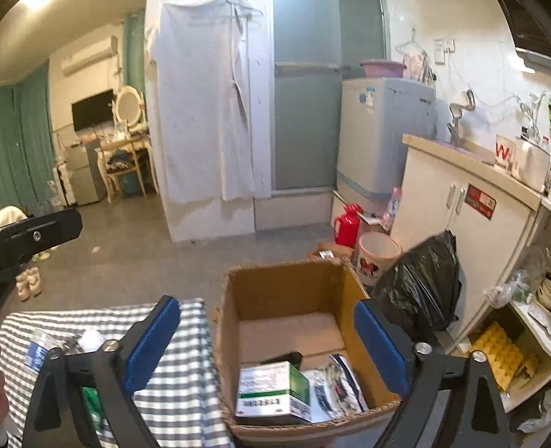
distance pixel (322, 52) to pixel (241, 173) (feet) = 3.2
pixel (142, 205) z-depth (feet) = 7.0
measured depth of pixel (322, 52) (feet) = 3.8
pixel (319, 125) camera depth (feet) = 4.6
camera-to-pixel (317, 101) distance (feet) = 4.3
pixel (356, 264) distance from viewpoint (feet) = 3.9
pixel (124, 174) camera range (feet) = 7.6
